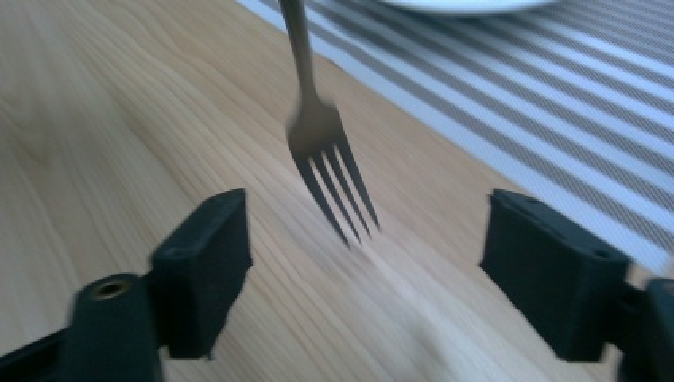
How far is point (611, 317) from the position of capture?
0.066 meters

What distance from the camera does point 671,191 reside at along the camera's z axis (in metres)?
0.177

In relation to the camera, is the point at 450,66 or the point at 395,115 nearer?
the point at 395,115

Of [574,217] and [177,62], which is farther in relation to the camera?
[177,62]

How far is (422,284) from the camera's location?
0.531 feet

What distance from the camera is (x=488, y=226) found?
0.310ft

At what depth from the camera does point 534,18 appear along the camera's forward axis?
0.269 meters

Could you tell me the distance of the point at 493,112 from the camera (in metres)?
0.218

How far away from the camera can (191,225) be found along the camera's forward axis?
0.252 feet

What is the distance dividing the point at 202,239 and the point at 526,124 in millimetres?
206

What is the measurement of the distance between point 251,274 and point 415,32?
0.722 feet

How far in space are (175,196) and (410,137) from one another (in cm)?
14.4

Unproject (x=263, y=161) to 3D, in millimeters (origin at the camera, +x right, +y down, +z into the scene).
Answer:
(-45, -18, 210)

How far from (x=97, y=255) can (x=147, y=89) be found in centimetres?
13.6

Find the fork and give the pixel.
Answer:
[318, 136]

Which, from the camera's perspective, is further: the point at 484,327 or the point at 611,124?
the point at 611,124

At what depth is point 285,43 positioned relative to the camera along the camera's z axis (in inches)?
10.92

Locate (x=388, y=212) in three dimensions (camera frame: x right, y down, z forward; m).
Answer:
(0.028, 0.012, 0.184)
